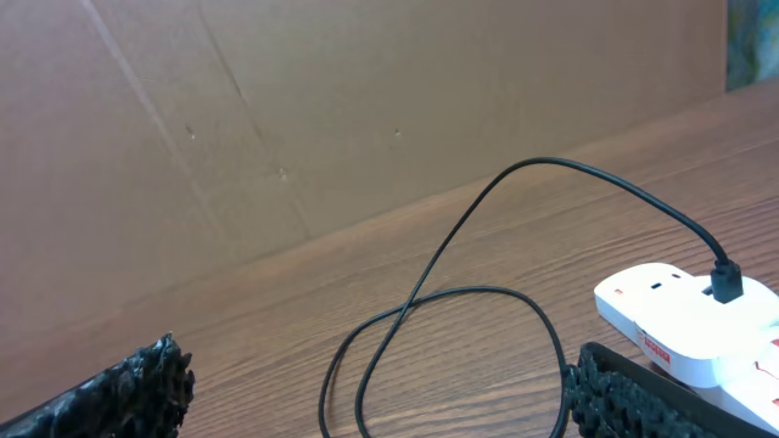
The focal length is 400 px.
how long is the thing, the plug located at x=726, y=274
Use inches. 0.9
